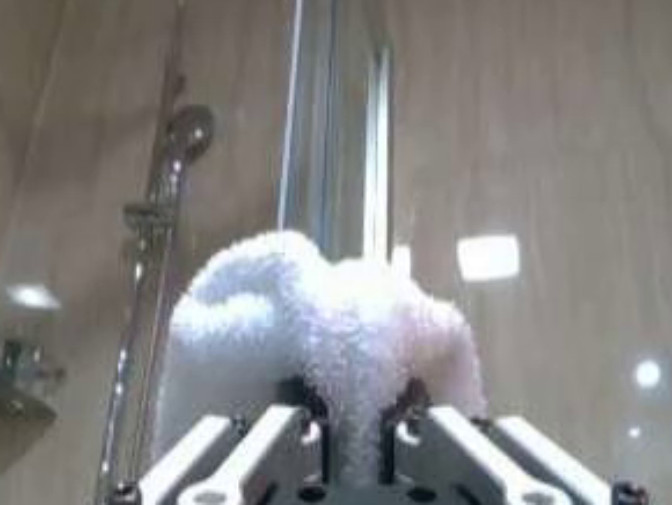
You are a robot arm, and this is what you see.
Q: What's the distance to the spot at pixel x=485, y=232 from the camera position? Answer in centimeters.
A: Around 147.6 centimeters
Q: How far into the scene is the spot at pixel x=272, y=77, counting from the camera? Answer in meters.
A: Around 1.698 meters
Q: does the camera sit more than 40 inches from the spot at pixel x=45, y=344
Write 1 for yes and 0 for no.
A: 1
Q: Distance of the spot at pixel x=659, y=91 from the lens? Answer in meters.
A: Around 1.502 meters
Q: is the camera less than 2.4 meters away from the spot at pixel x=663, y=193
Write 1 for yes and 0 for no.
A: 1
